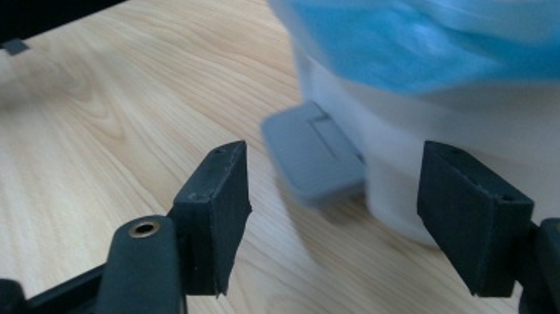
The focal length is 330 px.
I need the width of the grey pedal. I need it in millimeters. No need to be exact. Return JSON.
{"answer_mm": 41}
